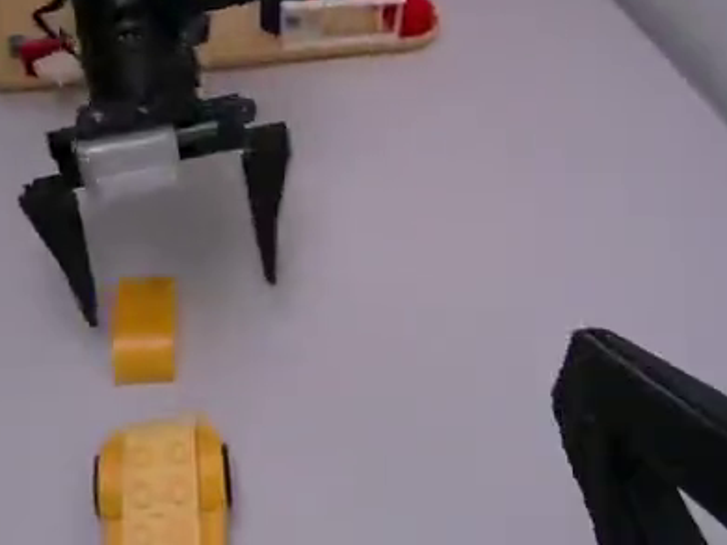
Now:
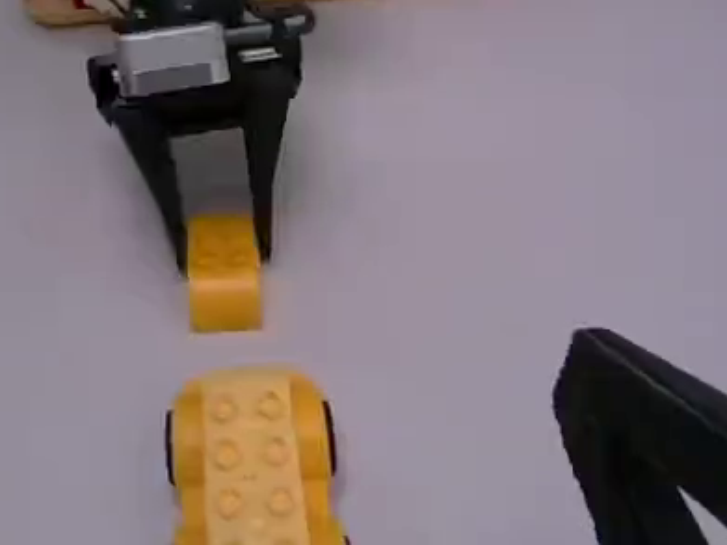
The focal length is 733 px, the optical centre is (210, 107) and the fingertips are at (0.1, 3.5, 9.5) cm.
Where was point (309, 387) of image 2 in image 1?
[211, 435]
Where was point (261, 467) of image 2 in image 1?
[168, 505]
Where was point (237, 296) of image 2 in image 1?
[154, 351]
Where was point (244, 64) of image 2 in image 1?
[188, 141]
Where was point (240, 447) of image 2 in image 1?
[152, 488]
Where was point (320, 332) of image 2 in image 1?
[227, 382]
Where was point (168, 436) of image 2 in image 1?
[95, 477]
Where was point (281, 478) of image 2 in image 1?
[183, 514]
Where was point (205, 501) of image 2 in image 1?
[122, 533]
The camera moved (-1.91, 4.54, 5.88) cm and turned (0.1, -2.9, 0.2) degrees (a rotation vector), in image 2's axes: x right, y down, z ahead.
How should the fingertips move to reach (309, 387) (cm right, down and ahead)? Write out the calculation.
Same point in image 1: (211, 435)
Lens distortion: small
With the camera's turn undone = (211, 435) rotated by (-0.1, 2.9, -0.2) degrees = (249, 437)
Shift in x = 249 - 309 = -60 px
Pixels from centre = 249 - 210 = 39 px
Depth = (focal length * move right - pixels from centre * move ahead) / shift = (733 * (-1.91) - 39 * 5.88) / (-60) = (-1400.03 - 229.32) / (-60) = -1629.35 / (-60) = 27.2 cm
Right of the camera = (x - centre x) * depth / focal length = (309 - 210) * 27.2 / 733 = 3.7 cm
Down from the camera = (y - centre y) * depth / focal length = (387 - 107) * 27.2 / 733 = 10.4 cm
Offset = (right, down, depth) - fingertips = (3.7, 10.4, 27.2) - (0.1, 3.5, 9.5) = (3.6, 6.9, 17.7) cm
If I closed now, would that point be between the fingertips? no
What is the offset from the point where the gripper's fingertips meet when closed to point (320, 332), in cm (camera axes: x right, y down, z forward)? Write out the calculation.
Same point in image 1: (227, 382)
Lens distortion: small
With the camera's turn undone = (227, 382) rotated by (-0.1, 2.9, -0.2) degrees = (265, 384)
Shift in x = 265 - 320 = -55 px
Pixels from centre = 265 - 210 = 55 px
Depth = (focal length * move right - pixels from centre * move ahead) / shift = (733 * (-1.91) - 55 * 5.88) / (-55) = (-1400.03 - 323.4) / (-55) = -1723.43 / (-55) = 31.3 cm
Right of the camera = (x - centre x) * depth / focal length = (320 - 210) * 31.3 / 733 = 4.7 cm
Down from the camera = (y - centre y) * depth / focal length = (332 - 107) * 31.3 / 733 = 9.6 cm
Offset = (right, down, depth) - fingertips = (4.7, 9.6, 31.3) - (0.1, 3.5, 9.5) = (4.6, 6.1, 21.8) cm
If I closed now, would that point be between the fingertips? no
